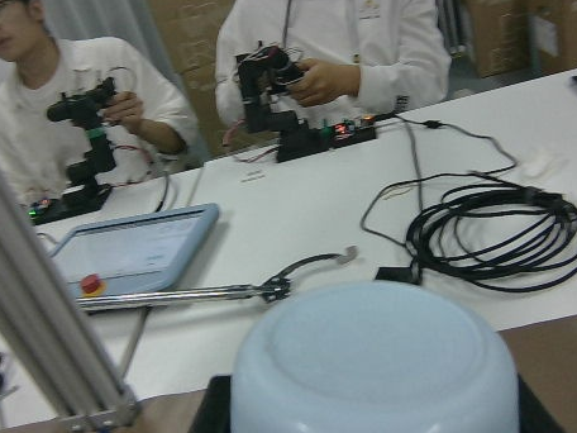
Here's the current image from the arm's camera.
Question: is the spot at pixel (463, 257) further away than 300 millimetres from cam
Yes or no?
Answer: yes

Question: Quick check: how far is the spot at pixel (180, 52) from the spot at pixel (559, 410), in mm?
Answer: About 2694 millimetres.

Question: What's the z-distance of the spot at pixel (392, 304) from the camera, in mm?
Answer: Its depth is about 135 millimetres.

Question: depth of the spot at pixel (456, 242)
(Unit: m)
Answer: Around 0.754 metres.

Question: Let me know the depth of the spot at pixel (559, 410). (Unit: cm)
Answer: The spot at pixel (559, 410) sits about 44.3 centimetres away.

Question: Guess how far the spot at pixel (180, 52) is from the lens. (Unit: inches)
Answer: 112.6 inches or so.

